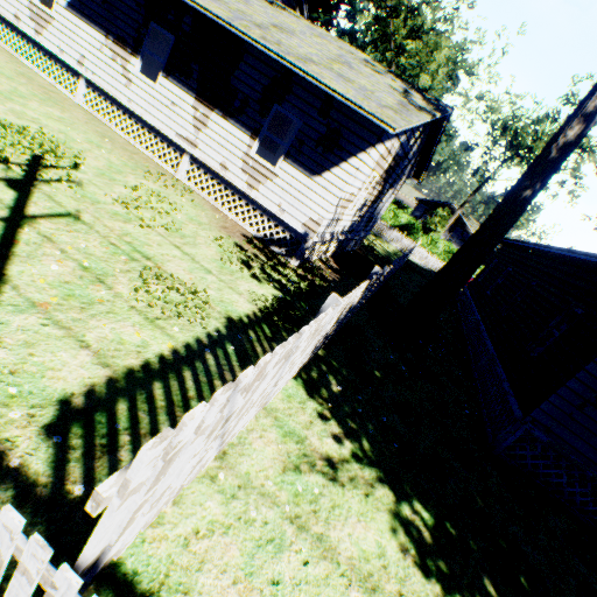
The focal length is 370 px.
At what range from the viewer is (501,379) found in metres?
10.4

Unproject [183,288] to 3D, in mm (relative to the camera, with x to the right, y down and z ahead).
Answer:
(-2171, -168, 6936)

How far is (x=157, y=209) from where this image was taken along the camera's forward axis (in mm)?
9499

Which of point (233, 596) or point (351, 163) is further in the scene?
point (351, 163)

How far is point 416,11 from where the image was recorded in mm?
37136

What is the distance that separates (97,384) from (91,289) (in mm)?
1890

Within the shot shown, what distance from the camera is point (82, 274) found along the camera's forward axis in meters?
5.59

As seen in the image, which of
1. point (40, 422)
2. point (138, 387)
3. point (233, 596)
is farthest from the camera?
point (138, 387)

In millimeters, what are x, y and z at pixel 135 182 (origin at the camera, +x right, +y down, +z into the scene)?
(-4489, -3150, 10282)

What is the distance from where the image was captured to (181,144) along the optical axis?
40.4ft

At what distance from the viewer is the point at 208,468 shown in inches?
156

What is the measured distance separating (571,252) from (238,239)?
841 centimetres

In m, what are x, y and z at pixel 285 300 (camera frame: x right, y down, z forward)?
(-0.36, 0.07, 9.21)

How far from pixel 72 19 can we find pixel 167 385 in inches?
582

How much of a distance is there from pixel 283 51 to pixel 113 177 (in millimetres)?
5460

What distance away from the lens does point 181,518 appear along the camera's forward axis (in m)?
3.35

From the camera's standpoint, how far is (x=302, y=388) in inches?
250

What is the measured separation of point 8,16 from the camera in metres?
13.8

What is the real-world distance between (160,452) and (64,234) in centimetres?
587

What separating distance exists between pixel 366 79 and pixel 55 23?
11054mm

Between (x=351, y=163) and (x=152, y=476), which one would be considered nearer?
(x=152, y=476)

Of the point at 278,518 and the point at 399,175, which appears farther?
the point at 399,175

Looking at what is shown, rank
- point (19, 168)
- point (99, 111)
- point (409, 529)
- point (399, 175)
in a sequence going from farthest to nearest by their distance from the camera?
point (399, 175) > point (99, 111) > point (19, 168) > point (409, 529)
